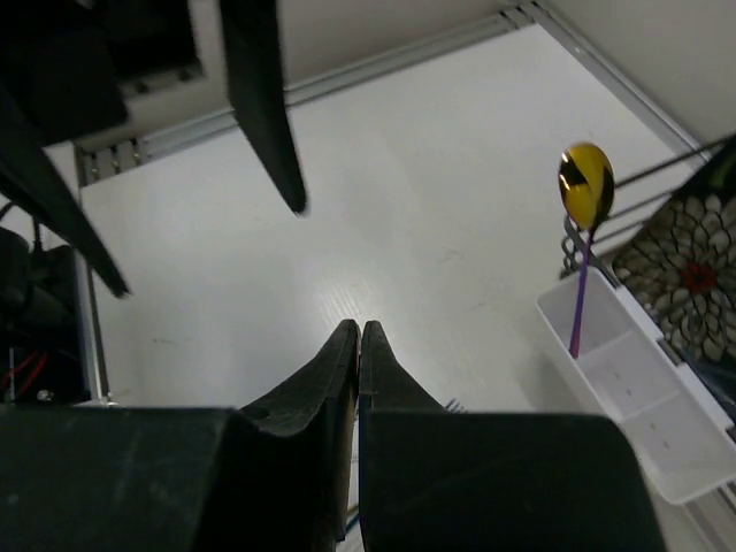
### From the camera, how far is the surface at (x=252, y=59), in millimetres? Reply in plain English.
Estimated at 171 mm.

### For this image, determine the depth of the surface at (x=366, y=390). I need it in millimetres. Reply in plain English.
It's about 86 mm away.

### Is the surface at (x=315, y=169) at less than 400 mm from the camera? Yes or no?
No.

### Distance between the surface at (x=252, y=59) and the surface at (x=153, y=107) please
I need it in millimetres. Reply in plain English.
It's about 561 mm.

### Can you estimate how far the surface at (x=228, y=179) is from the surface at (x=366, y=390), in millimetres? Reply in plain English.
They're about 544 mm apart.

